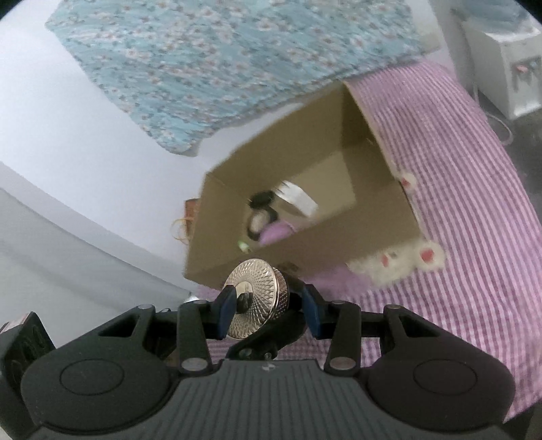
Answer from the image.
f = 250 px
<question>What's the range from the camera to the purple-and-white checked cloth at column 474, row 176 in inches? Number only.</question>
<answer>9.1</answer>
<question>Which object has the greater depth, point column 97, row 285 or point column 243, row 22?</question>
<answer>point column 97, row 285</answer>
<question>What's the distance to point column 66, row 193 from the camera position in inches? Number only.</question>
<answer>27.3</answer>
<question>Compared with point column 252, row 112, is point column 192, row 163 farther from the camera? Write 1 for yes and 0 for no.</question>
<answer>1</answer>
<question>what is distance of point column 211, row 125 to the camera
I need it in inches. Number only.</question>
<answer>42.1</answer>
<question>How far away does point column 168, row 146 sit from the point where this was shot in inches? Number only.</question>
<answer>43.8</answer>
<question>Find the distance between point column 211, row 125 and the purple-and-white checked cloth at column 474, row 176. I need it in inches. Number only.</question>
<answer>42.1</answer>
